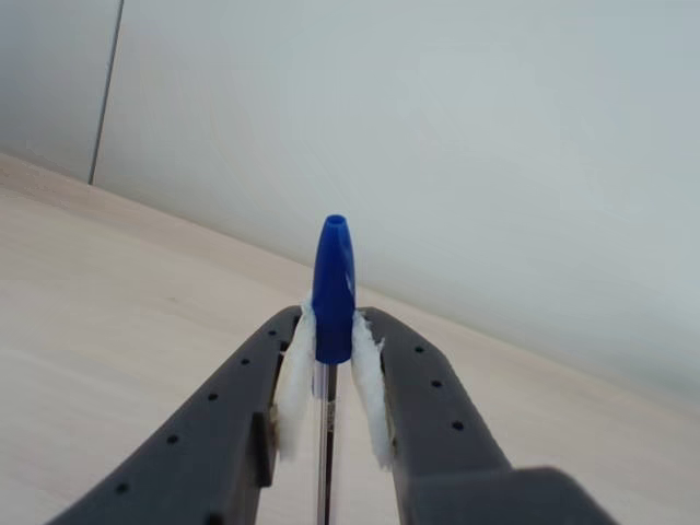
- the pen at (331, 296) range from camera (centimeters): 10.8
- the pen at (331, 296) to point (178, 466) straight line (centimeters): 6.0
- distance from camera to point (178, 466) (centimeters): 6.0
